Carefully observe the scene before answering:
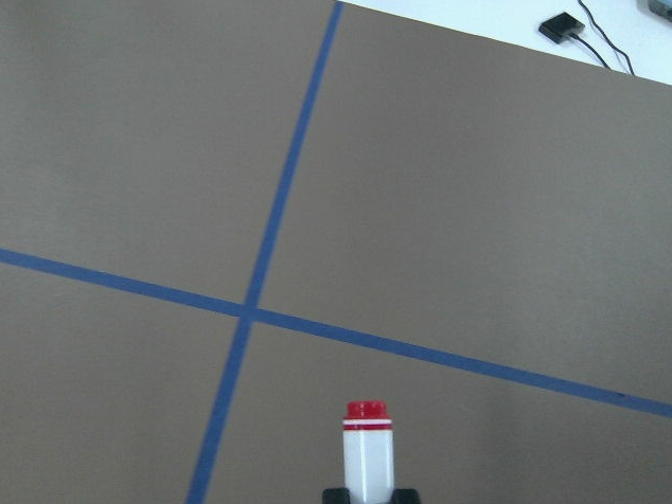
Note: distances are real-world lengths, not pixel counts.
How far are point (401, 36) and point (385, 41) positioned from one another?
0.96 inches

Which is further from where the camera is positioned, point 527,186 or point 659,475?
point 527,186

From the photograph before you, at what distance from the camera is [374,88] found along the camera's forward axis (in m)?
0.532

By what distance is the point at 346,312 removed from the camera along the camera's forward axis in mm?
377

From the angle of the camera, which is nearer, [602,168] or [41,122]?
[41,122]

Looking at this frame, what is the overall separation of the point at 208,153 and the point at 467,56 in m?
0.340

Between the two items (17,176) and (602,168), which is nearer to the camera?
(17,176)

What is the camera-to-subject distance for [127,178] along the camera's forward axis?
0.419 meters

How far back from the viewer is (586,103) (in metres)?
0.572

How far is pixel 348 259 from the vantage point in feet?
1.328

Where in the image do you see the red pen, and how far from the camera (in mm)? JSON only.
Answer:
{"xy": [367, 448], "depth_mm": 159}

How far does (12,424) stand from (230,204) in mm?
218

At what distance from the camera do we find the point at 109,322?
0.346 meters

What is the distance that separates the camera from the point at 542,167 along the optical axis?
501 mm

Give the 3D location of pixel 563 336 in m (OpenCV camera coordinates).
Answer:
(0.182, 0.067, 0.394)

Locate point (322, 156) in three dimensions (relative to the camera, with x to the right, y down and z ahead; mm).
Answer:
(-13, -91, 466)

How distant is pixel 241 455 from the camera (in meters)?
0.310

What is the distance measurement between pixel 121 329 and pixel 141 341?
1.7 centimetres
